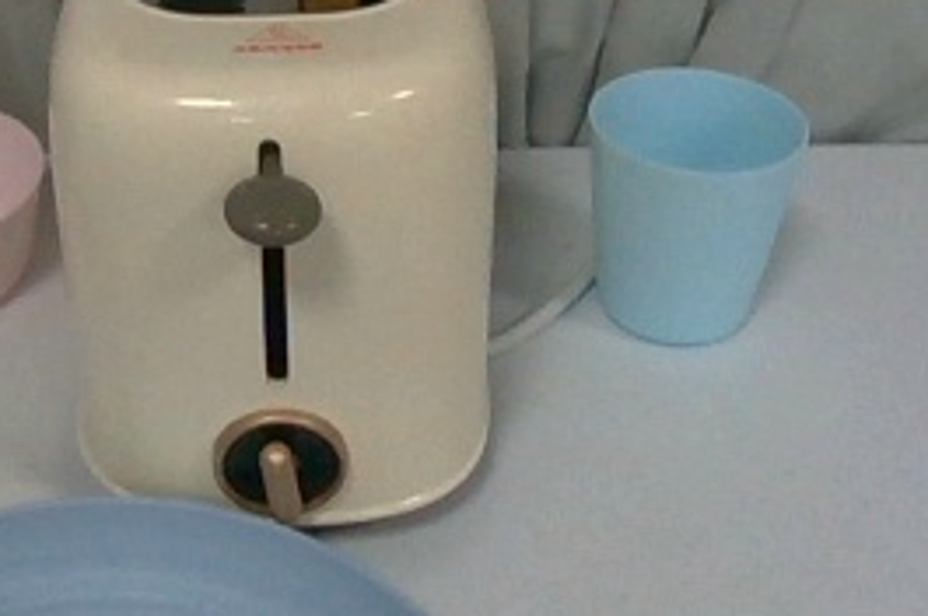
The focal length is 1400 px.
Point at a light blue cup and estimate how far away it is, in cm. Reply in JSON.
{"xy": [698, 250], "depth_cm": 48.2}
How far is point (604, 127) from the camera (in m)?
0.500
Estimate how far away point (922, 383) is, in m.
0.492
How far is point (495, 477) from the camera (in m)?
0.456
